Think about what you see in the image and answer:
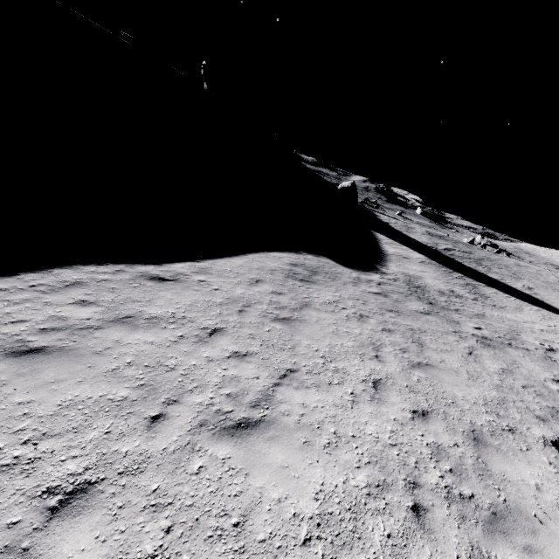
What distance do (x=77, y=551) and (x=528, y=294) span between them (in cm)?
3165

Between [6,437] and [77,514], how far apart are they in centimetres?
164

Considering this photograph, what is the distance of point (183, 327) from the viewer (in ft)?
22.8

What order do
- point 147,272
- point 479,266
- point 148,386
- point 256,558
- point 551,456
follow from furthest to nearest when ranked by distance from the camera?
point 479,266, point 147,272, point 551,456, point 148,386, point 256,558

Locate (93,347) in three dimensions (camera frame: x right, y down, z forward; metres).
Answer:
(-3.79, 1.38, 5.68)

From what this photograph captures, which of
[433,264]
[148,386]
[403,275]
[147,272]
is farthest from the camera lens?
[433,264]

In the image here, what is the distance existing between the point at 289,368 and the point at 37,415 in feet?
14.8

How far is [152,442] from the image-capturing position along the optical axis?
4.16 meters

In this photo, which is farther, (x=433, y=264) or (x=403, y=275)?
(x=433, y=264)

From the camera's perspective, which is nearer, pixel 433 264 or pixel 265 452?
pixel 265 452

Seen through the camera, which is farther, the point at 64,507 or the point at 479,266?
the point at 479,266

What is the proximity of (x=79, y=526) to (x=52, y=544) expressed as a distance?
233 mm

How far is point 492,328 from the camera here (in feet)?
46.2

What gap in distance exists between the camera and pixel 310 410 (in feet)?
17.7

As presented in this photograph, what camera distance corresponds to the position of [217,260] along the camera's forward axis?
1191cm

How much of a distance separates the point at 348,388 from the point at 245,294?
4.59 m

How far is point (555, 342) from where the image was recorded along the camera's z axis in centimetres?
1489

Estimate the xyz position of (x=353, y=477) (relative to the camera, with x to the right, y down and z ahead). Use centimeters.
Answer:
(114, 305, 430)

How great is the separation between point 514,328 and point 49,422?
786 inches

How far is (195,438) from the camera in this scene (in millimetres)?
4352

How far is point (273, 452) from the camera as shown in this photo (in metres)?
4.43

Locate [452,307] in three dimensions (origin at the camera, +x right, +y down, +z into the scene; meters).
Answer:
(9.71, 1.60, 15.73)

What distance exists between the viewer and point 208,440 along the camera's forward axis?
14.3ft
